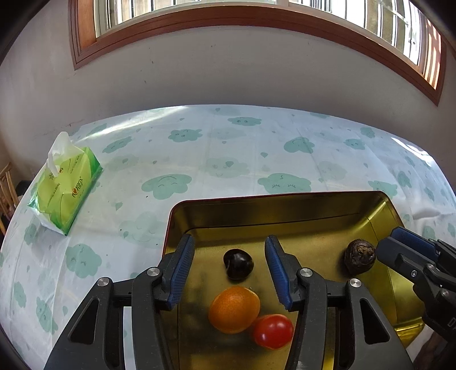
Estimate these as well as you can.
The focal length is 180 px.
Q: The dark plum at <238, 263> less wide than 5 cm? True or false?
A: true
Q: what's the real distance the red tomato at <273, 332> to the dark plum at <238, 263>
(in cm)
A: 6.4 cm
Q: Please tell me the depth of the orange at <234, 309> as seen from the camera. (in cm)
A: 10.1 cm
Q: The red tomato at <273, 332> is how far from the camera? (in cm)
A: 9.3 cm
